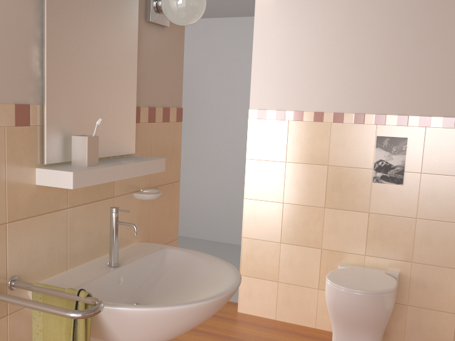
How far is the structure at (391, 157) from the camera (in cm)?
321.8
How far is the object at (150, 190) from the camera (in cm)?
213.1
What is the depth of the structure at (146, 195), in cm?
213.3
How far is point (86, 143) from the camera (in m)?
1.65
